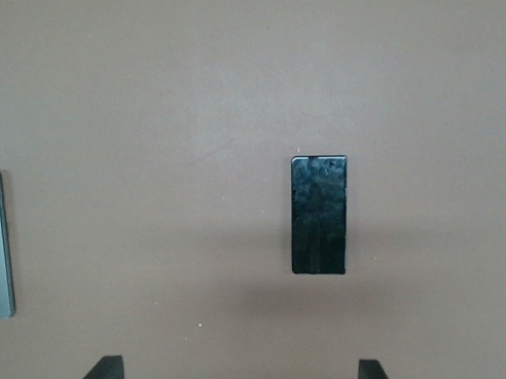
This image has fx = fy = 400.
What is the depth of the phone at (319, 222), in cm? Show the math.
Actual size: about 15.4 cm
Edges: (319, 156), (319, 273)
Size in the image = 273 - 156 = 117 px
Depth = focal length * actual size / size in the image = 400 * 15.4 / 117 = 52.6 cm
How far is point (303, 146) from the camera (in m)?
0.519
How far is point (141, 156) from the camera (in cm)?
53.1
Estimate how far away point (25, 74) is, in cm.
52.3
